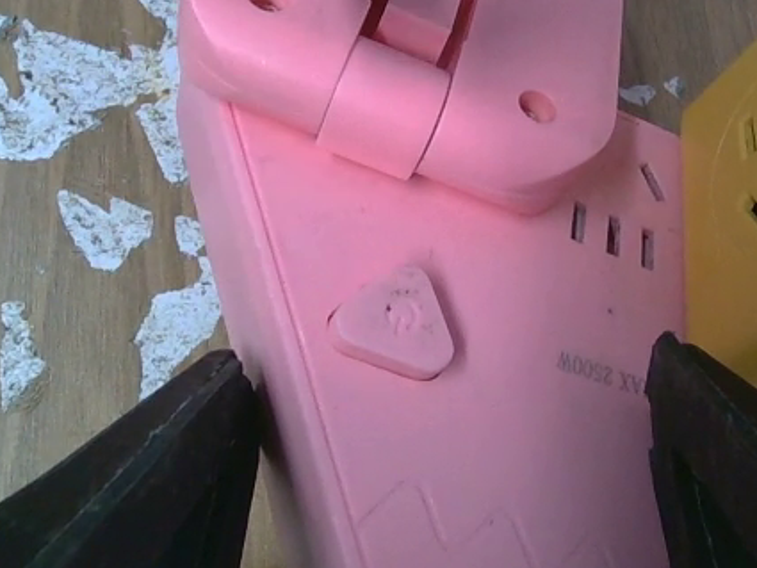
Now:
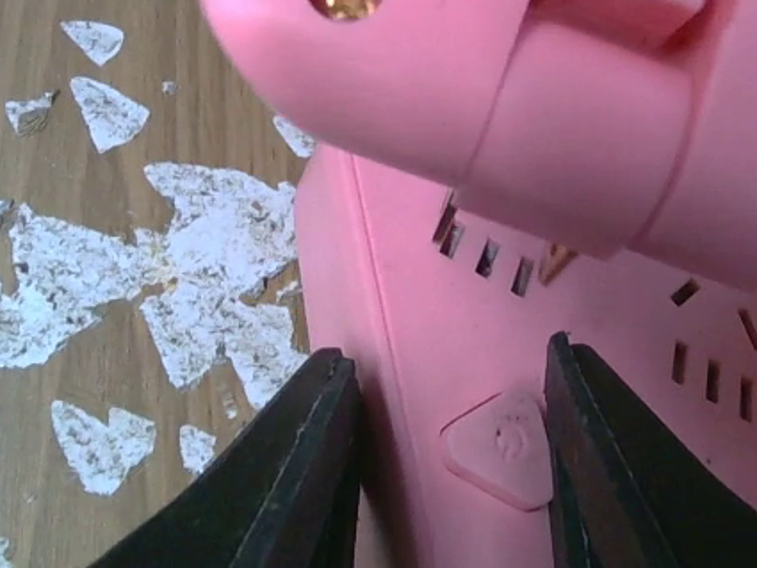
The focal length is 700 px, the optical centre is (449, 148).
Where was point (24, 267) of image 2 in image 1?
[28, 75]
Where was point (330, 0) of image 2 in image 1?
moved
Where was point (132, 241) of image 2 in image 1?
[127, 55]
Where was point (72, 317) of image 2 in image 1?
[73, 120]
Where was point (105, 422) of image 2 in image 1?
[107, 210]
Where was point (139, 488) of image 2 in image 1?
[139, 267]
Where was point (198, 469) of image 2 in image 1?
[192, 253]
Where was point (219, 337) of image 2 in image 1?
hidden
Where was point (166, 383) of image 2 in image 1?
[161, 179]
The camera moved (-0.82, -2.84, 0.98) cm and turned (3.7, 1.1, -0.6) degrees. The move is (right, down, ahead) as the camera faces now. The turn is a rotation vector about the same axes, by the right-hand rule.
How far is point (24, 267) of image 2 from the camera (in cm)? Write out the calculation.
Same point in image 1: (28, 75)
Lens distortion: small
Without the rotation = (28, 75) rotated by (-3.7, -1.1, 0.6) degrees = (12, 115)
Shift in y = 115 - 267 = -152 px
Pixels from centre = 115 - 148 = -33 px
Depth = (focal length · move down - pixels from centre · move ahead) / shift = (700 · (-2.84) - (-33) · 0.98) / (-152) = (-1988 - (-32.34)) / (-152) = -1955.66 / (-152) = 12.9 cm
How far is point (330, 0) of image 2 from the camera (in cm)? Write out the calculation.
Same point in image 1: it moved, so can't triangulate
Depth ≈ 5.0 cm
